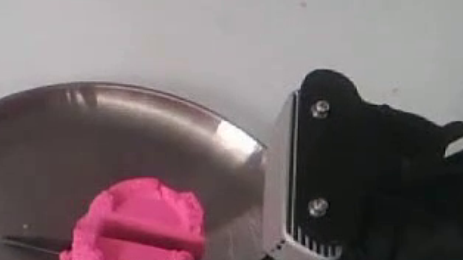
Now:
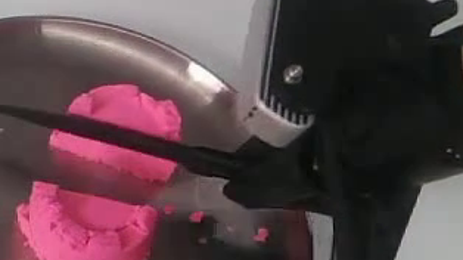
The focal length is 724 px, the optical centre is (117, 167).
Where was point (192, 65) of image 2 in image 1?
[223, 124]
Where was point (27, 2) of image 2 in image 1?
[58, 69]
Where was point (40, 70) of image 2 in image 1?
[73, 135]
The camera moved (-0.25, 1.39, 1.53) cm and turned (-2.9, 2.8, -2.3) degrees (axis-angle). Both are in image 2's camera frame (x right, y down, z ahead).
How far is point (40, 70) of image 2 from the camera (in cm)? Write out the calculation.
Match in image 1: (73, 135)
Lens distortion: small
Corrected for the turn = (73, 135) rotated by (2.9, -2.8, 2.3) degrees = (39, 95)
Disparity in y = 95 - 70 = 25 px
Pixels from centre = 95 - 167 = -72 px
Depth = (focal length · move down - pixels from centre · move ahead) / disparity = (724 · 1.39 - (-72) · 1.53) / 25 = (1006.36 - (-110.16)) / 25 = 1116.52 / 25 = 44.7 cm
